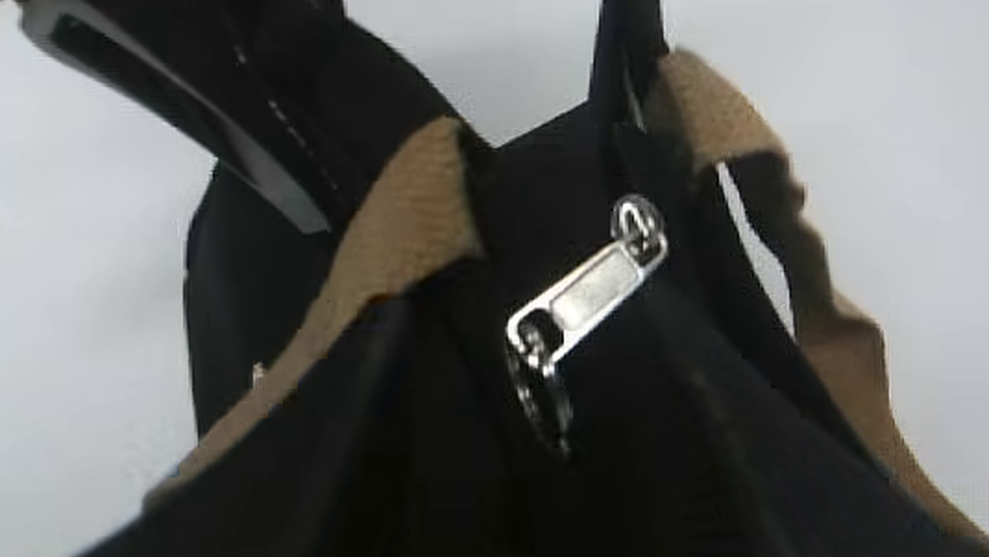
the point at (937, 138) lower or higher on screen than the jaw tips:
higher
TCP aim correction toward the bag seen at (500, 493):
4 millimeters left, then 19 millimeters down
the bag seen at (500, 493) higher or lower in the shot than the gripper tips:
lower
